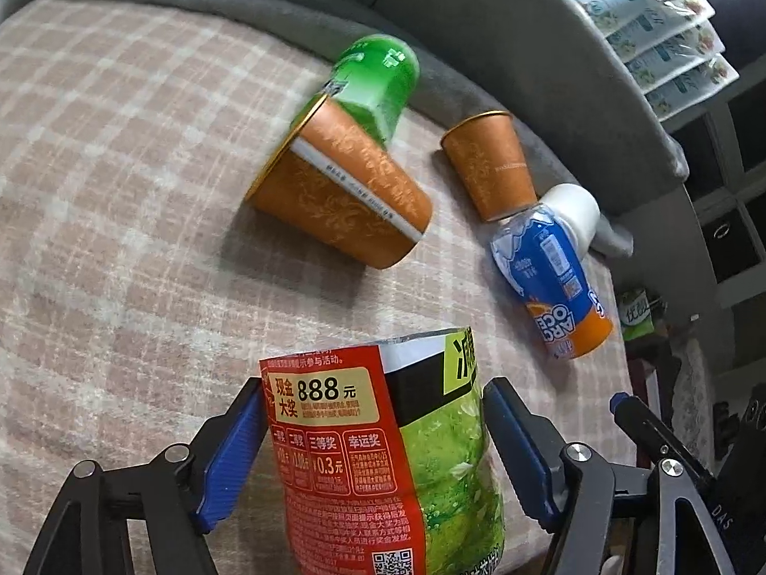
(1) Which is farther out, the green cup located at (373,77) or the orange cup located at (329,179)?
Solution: The green cup
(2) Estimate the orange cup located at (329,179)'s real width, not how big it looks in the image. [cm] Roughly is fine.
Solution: About 5 cm
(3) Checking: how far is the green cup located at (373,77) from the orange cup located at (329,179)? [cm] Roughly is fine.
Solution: About 10 cm
